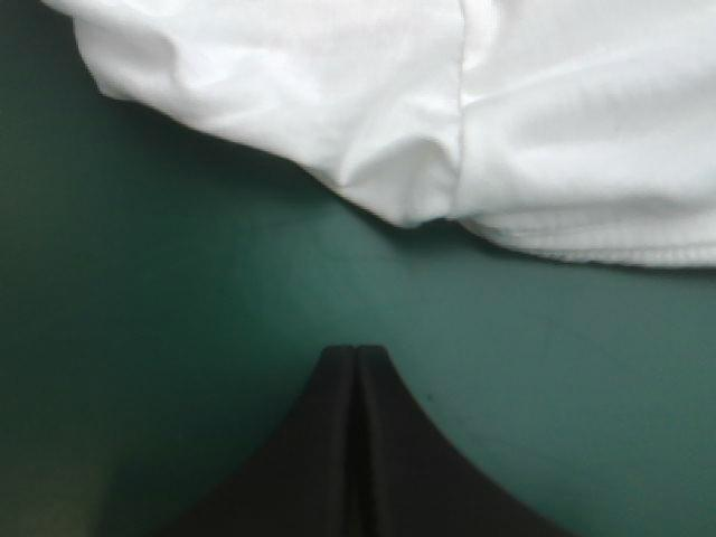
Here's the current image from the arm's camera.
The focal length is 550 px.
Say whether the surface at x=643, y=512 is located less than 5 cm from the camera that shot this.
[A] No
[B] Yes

[A]

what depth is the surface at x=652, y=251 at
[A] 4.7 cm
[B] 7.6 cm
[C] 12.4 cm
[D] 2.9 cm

[C]

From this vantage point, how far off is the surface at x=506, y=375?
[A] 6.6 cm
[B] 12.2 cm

[B]

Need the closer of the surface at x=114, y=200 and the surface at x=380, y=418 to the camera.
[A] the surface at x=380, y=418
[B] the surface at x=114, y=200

[A]

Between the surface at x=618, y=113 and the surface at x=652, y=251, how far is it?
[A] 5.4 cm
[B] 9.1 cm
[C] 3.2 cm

[C]

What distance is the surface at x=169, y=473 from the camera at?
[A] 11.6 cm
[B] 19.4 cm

[A]

